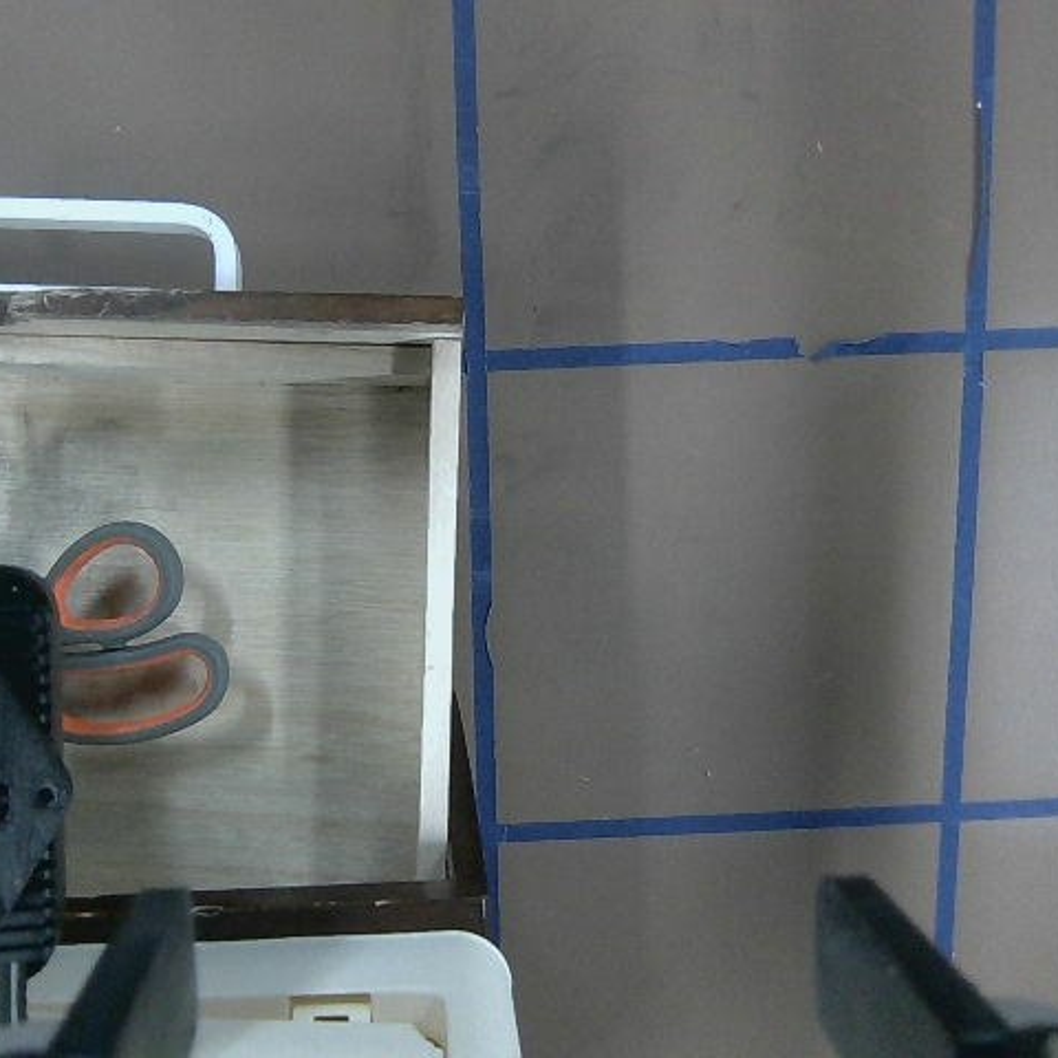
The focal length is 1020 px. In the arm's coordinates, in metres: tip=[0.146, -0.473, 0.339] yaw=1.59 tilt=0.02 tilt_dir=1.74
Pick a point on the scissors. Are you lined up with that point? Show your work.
Scissors: pixel (100, 644)
Going straight down, the gripper lands at: (453, 655)
Offset right in the picture ≈ -0.128 m
Offset up in the picture ≈ -0.003 m
Picture right, in the arm's axes = (cos(yaw), sin(yaw)) = (cos(1.59), sin(1.59)) = (-0.019, 1.000)
Picture up, in the arm's axes = (-sin(yaw), cos(yaw)) = (-1.000, -0.019)
Move = offset right × picture right + offset up × picture up = -0.128 × (-0.019, 1.000) + (-0.003) × (-1.000, -0.019) = (0.005, -0.128) m
Target = tip + move = (0.146, -0.473) + (0.005, -0.128) = (0.151, -0.601) m
Distance to move = √(0.005² + (-0.128)²) = 0.128 m
Lined up (within 0.02 m)? 0.128 ≥ 0.02, so no
